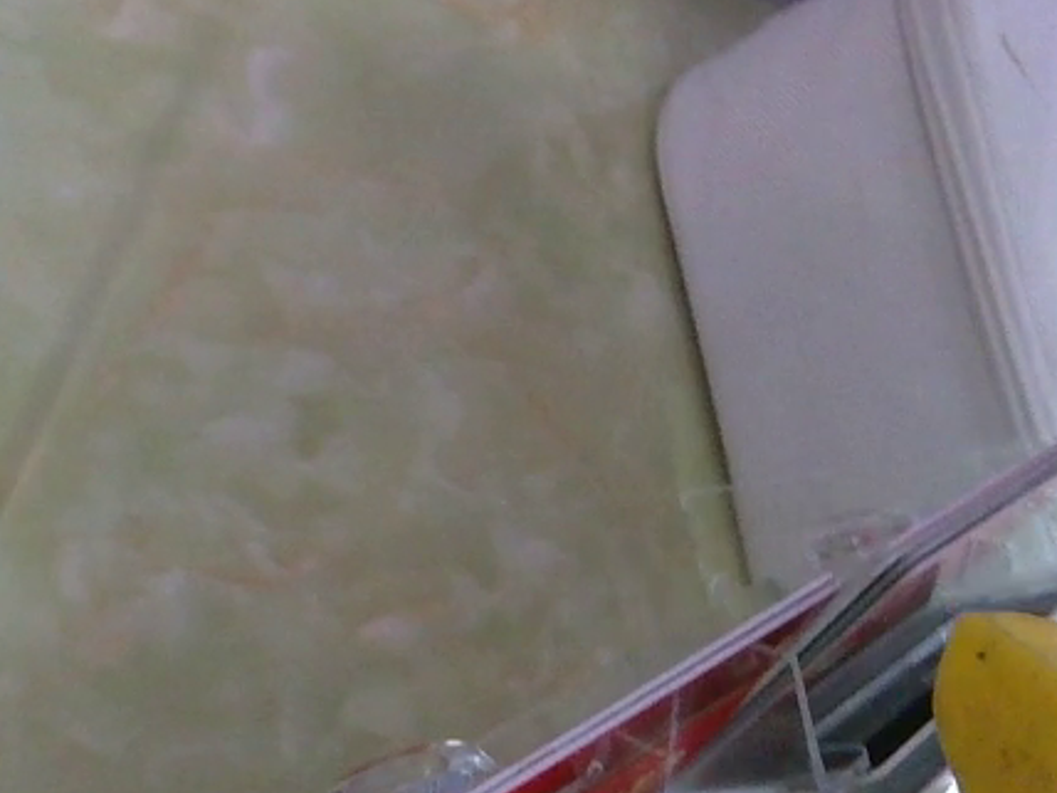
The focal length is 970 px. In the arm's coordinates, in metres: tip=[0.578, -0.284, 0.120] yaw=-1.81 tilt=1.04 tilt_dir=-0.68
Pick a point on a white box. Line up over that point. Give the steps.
White box: pixel (949, 186)
Going straight down, the gripper lands at: (124, 631)
Error right in the image ≈ 0.146 m
Error up in the image ≈ 0.098 m
Image right, in the arm's axes = (cos(yaw), sin(yaw)) = (cos(-1.81), sin(-1.81)) = (-0.237, -0.972)
Image up, in the arm's axes = (-sin(yaw), cos(yaw)) = (0.972, -0.237)
Move = error right · image right + error up · image up = 0.146 · (-0.237, -0.972) + 0.098 · (0.972, -0.237) = (0.061, -0.165) m
Goal = tip + move = (0.578, -0.284) + (0.061, -0.165) = (0.639, -0.449) m
Length of the move = √(0.061² + (-0.165)²) = 0.176 m
Lined up before the move (within 0.02 m)? 0.176 ≥ 0.02, so no
